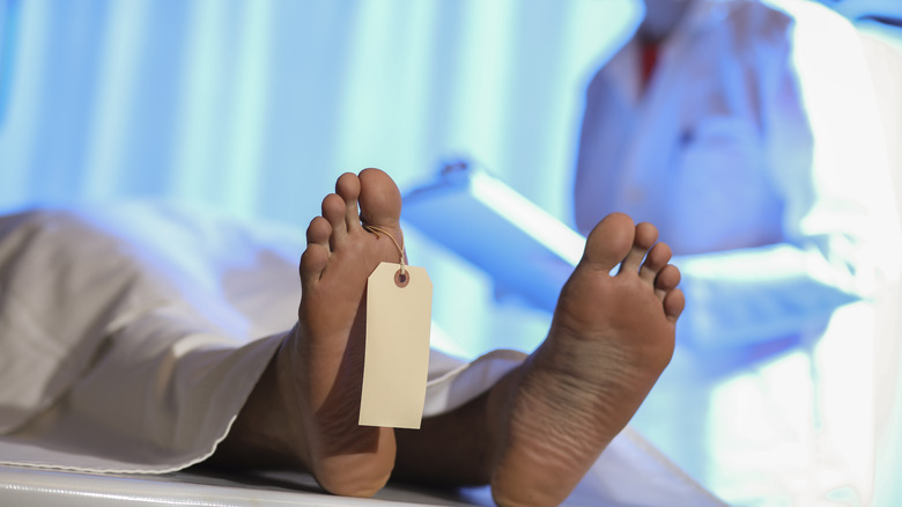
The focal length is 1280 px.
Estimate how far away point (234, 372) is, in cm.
110.1
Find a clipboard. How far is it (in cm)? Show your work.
Position in the image: (497, 230)
Endpoints: (421, 186), (569, 274)
Size in the image = √((569 - 421)² + (274 - 186)²) = 172 px
Physical size ≈ 20.2 cm
Depth = focal length × physical size / size in the image = 1280 × 20.2 / 172 = 150.3 cm
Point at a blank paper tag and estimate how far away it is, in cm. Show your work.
Position in the image: (396, 346)
Endpoints: (391, 426), (400, 265)
Size in the image = √((400 - 391)² + (426 - 265)²) = 161 px
Physical size ≈ 12.5 cm
Depth = focal length × physical size / size in the image = 1280 × 12.5 / 161 = 99.4 cm
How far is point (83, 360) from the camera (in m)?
1.316
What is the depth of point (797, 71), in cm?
169.0
